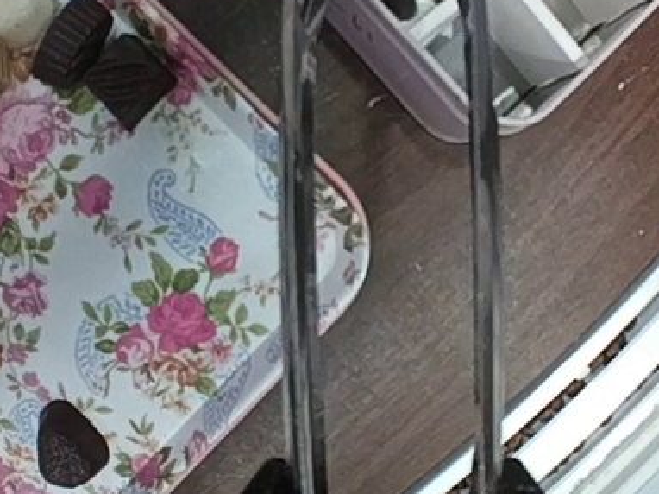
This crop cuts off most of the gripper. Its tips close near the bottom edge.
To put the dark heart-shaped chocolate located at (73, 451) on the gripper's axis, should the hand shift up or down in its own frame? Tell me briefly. It's down.
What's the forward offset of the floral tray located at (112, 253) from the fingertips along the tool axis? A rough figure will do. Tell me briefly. 11 cm along the approach axis.
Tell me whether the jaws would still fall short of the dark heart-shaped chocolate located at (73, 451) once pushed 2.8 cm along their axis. yes
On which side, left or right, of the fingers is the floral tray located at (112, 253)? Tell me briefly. Should be left.
